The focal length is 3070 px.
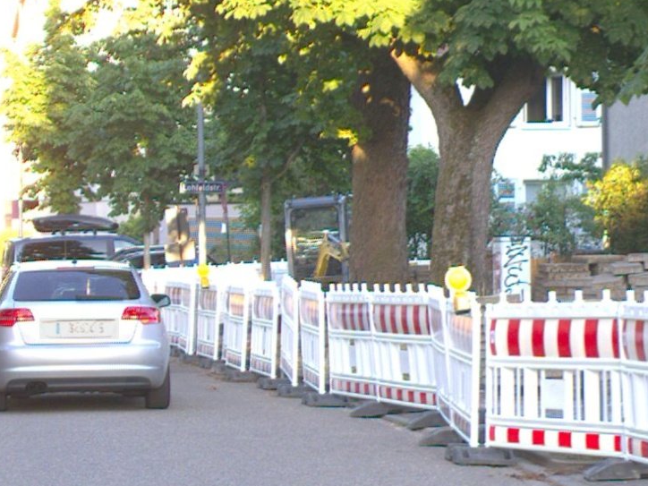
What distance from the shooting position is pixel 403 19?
115 ft

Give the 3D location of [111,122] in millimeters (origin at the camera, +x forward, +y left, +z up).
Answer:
(73917, 5129, 2890)

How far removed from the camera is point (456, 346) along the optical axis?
25.7 meters

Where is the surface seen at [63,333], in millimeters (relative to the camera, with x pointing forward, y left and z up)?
(27640, 2351, -806)

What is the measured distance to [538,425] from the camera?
68.5 feet

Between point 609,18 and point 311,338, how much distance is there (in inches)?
210

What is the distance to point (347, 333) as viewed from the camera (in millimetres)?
29859

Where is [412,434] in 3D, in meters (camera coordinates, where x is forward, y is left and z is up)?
(23.50, -0.68, -1.46)

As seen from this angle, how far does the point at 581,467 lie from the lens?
19705 mm

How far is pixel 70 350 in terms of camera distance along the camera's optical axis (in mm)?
27583

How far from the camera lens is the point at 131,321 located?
90.8 ft

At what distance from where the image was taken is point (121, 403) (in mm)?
27705

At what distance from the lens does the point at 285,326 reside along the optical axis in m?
35.7

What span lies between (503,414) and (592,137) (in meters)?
52.5
